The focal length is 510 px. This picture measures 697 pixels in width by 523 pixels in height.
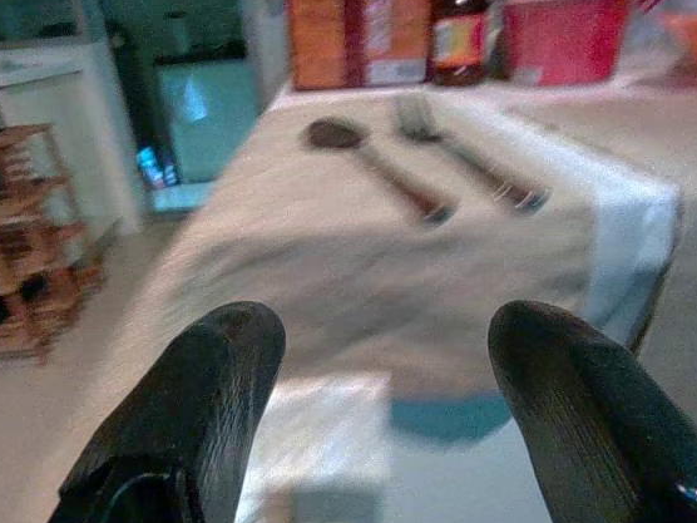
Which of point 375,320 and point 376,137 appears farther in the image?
point 376,137

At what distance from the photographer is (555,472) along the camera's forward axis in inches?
3.03

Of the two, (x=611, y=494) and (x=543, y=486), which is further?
(x=543, y=486)

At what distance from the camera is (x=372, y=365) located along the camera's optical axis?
0.265 meters

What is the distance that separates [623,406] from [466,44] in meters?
0.562

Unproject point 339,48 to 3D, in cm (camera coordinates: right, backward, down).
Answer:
(-1.1, -60.5, -25.2)

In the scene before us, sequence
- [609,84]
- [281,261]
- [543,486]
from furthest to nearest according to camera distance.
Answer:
[609,84] → [281,261] → [543,486]

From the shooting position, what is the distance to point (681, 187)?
0.238 meters

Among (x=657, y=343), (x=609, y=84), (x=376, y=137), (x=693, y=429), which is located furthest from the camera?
(x=609, y=84)

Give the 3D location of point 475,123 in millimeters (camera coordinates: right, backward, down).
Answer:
(95, -380, -103)

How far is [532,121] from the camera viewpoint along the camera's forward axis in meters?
0.375

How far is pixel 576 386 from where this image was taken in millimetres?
72

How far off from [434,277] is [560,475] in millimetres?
172

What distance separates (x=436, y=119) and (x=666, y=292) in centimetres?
20.9

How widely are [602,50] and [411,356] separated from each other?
16.24 inches

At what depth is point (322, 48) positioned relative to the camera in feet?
1.991

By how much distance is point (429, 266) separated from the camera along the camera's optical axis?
243 millimetres

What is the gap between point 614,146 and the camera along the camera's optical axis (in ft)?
0.984

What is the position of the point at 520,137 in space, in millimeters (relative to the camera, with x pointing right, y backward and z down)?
(112, -332, -81)

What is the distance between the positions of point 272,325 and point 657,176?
0.732ft

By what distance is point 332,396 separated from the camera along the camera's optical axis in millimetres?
267

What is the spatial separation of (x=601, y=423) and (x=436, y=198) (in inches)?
7.29
